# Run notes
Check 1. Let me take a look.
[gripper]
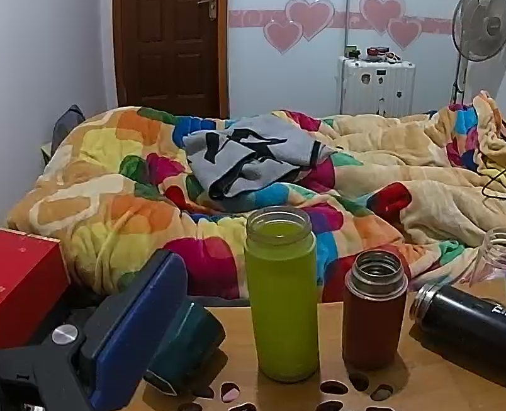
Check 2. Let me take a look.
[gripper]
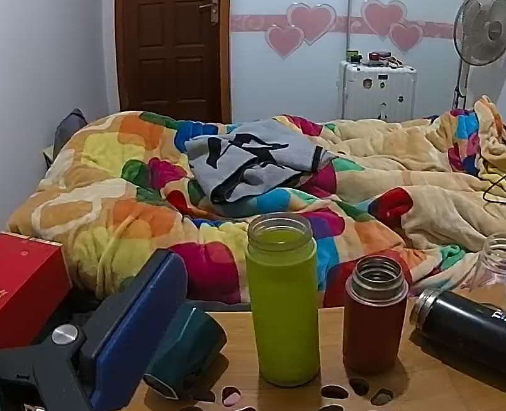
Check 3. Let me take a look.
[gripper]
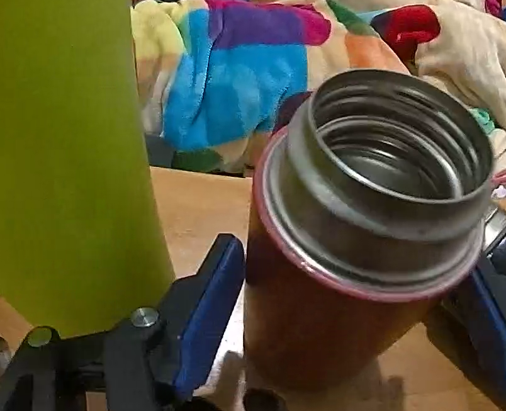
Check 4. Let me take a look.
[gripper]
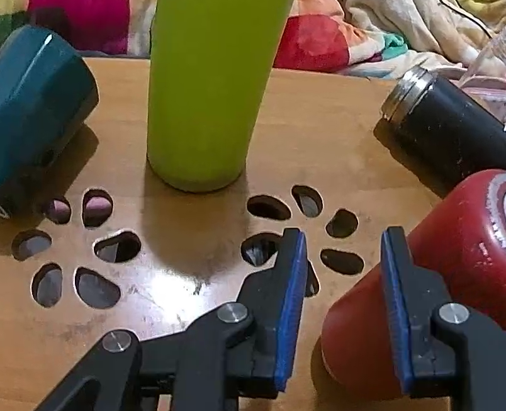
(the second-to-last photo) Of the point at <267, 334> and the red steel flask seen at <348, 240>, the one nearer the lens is the red steel flask seen at <348, 240>.
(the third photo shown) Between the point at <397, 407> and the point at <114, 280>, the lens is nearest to the point at <114, 280>.
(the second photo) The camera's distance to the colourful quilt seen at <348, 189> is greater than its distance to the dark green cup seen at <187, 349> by 0.53 m.
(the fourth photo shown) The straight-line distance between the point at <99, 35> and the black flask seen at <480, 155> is 0.42 m.
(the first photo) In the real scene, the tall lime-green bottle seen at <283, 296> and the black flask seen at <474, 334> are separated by 0.21 m, point to point.
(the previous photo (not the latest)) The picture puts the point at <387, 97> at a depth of 0.09 m.
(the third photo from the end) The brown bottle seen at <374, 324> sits 0.35 m from the camera.
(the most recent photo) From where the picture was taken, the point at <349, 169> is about 0.27 m away.
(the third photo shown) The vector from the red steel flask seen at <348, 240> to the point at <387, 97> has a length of 0.04 m.
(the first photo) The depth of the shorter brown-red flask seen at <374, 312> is 0.34 m.
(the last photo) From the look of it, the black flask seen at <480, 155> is 0.25 m from the camera.
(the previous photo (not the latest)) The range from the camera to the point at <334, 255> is 0.08 m.
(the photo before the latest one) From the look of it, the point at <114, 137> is 0.08 m from the camera.
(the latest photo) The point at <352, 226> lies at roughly 0.25 m from the camera.
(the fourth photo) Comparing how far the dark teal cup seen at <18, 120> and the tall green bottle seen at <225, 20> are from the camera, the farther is the dark teal cup.
